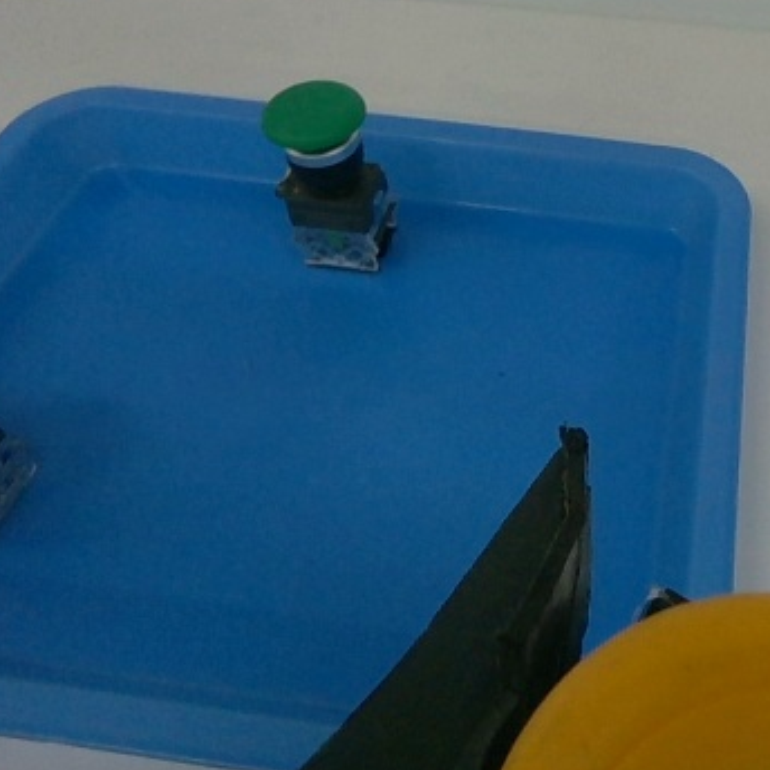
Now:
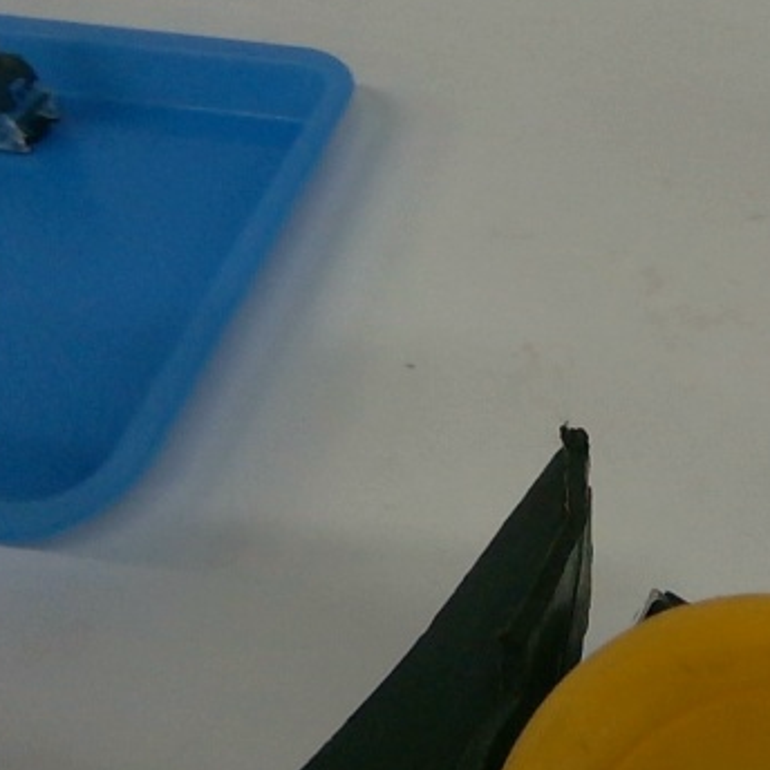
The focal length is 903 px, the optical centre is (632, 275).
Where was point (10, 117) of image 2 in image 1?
[369, 235]
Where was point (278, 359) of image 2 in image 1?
[751, 534]
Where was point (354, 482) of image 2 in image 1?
out of view
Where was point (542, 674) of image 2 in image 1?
on the gripper
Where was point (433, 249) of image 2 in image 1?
out of view
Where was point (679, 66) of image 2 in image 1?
out of view
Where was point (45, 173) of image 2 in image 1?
[403, 296]
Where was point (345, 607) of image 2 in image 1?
out of view
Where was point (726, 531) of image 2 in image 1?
out of view
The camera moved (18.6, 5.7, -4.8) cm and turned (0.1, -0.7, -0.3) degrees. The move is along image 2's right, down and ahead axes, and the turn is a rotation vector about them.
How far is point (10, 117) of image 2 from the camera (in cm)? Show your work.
Match in image 1: (369, 235)
Lens distortion: small
With the camera's turn undone = (369, 235) rotated by (-0.1, 0.7, 0.3) degrees = (381, 235)
Shift in x = 381 - 10 = 371 px
Pixels from centre = 381 - 632 = -251 px
Depth = (focal length * move right - pixels from centre * move ahead) / shift = (903 * 18.6 - (-251) * (-4.8)) / 371 = (16795.8 - 1204.8) / 371 = 15591 / 371 = 42.0 cm
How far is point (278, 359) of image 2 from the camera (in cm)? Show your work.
Match in image 1: (751, 534)
Lens distortion: small
With the camera's turn undone = (751, 534) rotated by (-0.1, 0.7, 0.3) degrees = (761, 537)
Shift in x = 761 - 278 = 483 px
Pixels from centre = 761 - 632 = 129 px
Depth = (focal length * move right - pixels from centre * move ahead) / shift = (903 * 18.6 - 129 * (-4.8)) / 483 = (16795.8 - (-619.2)) / 483 = 17415 / 483 = 36.1 cm
